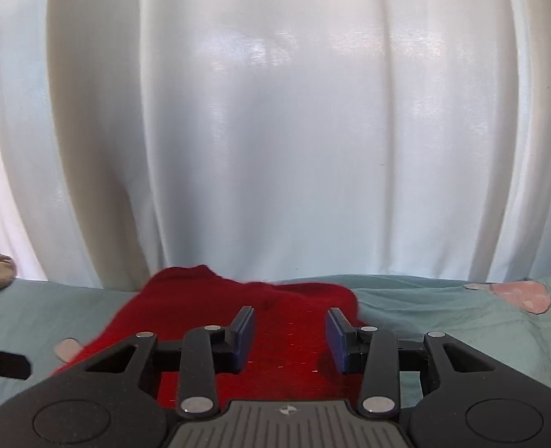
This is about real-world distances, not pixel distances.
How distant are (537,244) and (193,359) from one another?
1.605ft

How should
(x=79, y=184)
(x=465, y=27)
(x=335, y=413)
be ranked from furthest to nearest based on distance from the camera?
(x=79, y=184)
(x=465, y=27)
(x=335, y=413)

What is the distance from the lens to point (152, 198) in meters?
0.425

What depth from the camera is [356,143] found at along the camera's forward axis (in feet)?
1.149

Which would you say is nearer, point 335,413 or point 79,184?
point 335,413

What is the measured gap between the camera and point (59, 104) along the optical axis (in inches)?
13.60

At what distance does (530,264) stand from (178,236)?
540 mm

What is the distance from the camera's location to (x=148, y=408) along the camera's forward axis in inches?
2.03

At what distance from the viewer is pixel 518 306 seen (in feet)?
0.886

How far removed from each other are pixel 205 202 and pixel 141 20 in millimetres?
267

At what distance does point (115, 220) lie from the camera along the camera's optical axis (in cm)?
43.8

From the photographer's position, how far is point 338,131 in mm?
348

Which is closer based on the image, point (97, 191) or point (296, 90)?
point (296, 90)

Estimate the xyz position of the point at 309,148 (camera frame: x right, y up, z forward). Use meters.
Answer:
(0.040, 0.091, 0.364)

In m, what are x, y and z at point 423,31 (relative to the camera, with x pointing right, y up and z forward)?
(0.167, 0.228, 0.279)

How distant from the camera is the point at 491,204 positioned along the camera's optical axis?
33.7cm

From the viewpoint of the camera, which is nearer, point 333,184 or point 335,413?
point 335,413

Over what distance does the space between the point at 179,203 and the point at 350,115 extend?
25.0 centimetres

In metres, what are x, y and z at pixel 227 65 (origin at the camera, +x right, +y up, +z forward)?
(-0.058, 0.188, 0.331)

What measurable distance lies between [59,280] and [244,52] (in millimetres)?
543

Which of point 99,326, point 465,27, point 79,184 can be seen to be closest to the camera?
point 465,27

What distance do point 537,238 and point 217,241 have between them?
0.479 metres

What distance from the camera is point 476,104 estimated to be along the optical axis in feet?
0.967
